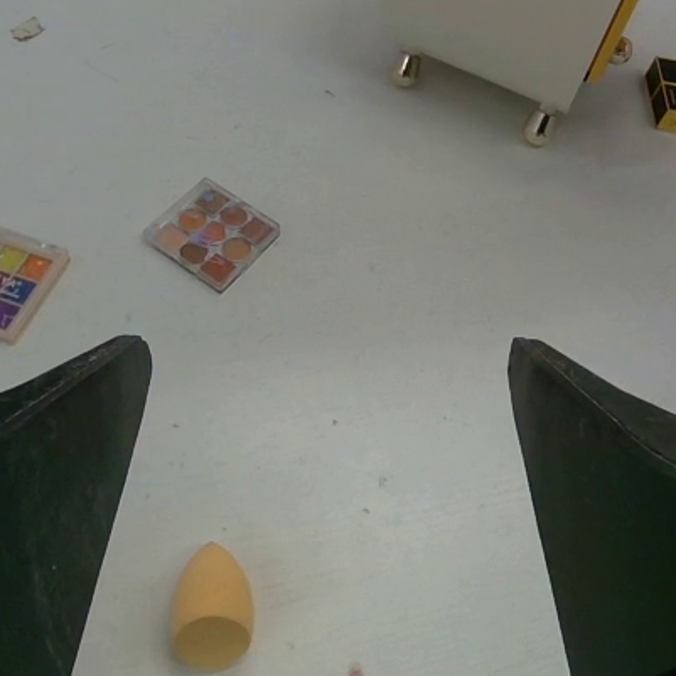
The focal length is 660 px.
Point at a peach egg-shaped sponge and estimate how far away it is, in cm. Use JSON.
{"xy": [214, 600], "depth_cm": 30.9}
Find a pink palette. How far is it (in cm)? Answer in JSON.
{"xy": [214, 236], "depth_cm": 46.4}
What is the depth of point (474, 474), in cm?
39.6
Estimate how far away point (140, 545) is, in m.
0.355
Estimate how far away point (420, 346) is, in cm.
44.0
